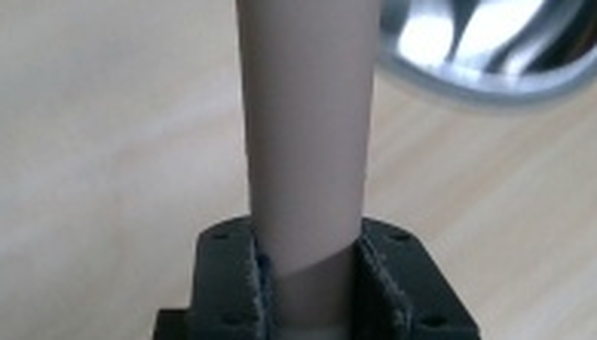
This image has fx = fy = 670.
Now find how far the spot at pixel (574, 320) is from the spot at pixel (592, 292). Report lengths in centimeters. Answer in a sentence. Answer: A string stretched from the spot at pixel (592, 292) to the spot at pixel (574, 320) would measure 1.3 cm.
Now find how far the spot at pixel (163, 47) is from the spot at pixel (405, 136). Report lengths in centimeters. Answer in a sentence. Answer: A string stretched from the spot at pixel (405, 136) to the spot at pixel (163, 47) would measure 8.3 cm.
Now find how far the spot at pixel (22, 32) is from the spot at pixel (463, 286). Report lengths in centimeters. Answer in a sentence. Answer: A string stretched from the spot at pixel (463, 286) to the spot at pixel (22, 32) would measure 15.6 cm.
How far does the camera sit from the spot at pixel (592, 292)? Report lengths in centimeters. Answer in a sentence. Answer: The spot at pixel (592, 292) has a depth from the camera of 22.4 cm.
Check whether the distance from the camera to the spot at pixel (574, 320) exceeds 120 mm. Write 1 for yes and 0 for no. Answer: 1
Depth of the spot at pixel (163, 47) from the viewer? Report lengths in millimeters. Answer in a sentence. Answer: The range from the camera to the spot at pixel (163, 47) is 211 mm.
